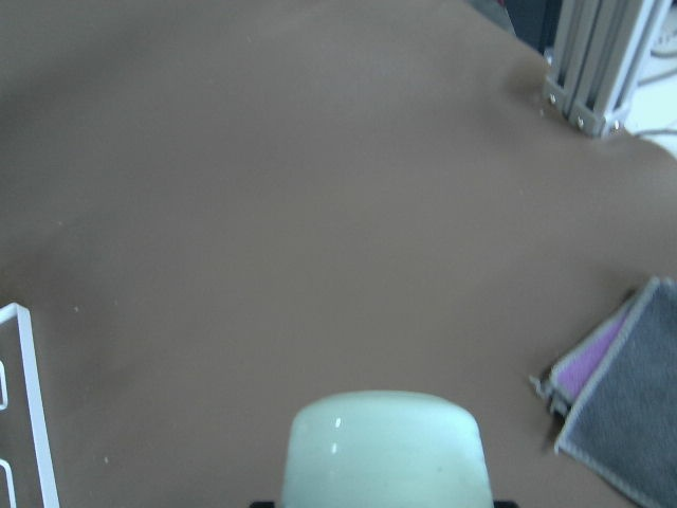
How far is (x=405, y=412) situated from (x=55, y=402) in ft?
1.25

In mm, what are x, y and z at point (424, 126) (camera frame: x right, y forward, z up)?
(79, 457, 118)

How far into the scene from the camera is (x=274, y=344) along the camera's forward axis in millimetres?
387

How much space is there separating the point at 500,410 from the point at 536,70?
31.5 centimetres

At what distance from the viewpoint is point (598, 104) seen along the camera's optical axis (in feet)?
1.27

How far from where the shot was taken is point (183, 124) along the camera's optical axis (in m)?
0.53

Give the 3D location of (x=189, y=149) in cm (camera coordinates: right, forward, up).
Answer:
(-15.5, 50.7, 10.6)

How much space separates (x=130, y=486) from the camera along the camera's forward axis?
358mm

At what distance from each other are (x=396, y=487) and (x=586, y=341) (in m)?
0.27

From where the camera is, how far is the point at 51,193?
520 mm

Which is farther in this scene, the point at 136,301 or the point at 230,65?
the point at 230,65

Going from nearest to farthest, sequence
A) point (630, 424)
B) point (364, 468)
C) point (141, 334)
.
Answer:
point (364, 468) → point (630, 424) → point (141, 334)

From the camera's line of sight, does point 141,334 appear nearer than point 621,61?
No

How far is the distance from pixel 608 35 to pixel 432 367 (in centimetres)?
26.8

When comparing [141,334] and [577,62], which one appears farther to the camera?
[141,334]

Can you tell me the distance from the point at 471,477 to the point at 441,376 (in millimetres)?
236

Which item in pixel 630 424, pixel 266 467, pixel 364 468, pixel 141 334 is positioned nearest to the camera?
pixel 364 468

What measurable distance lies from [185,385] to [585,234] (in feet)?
1.09

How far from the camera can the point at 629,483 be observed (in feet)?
0.95

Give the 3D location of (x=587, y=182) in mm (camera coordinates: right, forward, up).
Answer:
(200, 395, 57)

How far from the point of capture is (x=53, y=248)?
18.99 inches

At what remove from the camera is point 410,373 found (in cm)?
35.4

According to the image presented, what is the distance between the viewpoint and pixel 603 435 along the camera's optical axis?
305mm
